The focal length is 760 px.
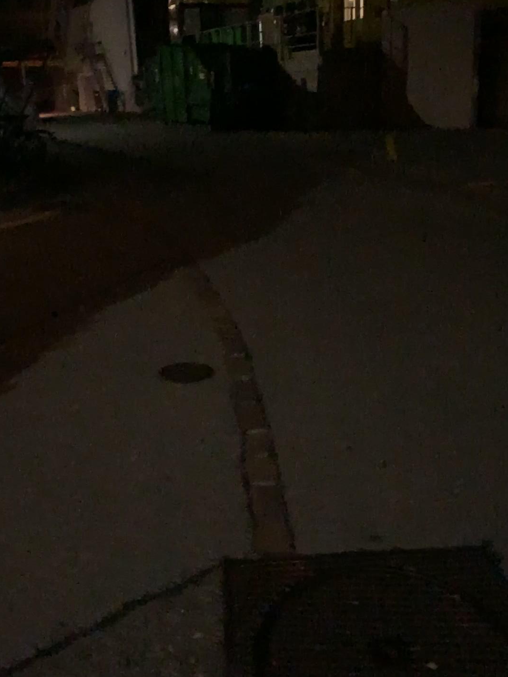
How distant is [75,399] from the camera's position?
3.50m

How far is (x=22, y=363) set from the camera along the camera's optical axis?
390 cm

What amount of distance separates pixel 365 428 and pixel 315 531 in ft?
2.52

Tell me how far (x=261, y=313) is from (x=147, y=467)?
6.29 ft

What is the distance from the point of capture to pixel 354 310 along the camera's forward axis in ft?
15.4

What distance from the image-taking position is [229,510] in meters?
2.66

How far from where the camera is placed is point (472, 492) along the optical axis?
8.94 feet

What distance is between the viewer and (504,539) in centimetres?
247

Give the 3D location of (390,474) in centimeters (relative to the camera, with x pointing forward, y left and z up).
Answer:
(285, -50, -50)

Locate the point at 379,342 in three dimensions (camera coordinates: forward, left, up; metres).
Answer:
(4.15, -0.68, -0.02)

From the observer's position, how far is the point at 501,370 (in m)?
3.74

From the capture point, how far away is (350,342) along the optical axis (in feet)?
13.6

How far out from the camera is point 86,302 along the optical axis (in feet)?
16.1

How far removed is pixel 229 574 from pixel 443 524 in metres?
0.74

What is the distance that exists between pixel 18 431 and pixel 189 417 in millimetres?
710

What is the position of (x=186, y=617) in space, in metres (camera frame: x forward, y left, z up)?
(2.15, 0.18, -0.76)
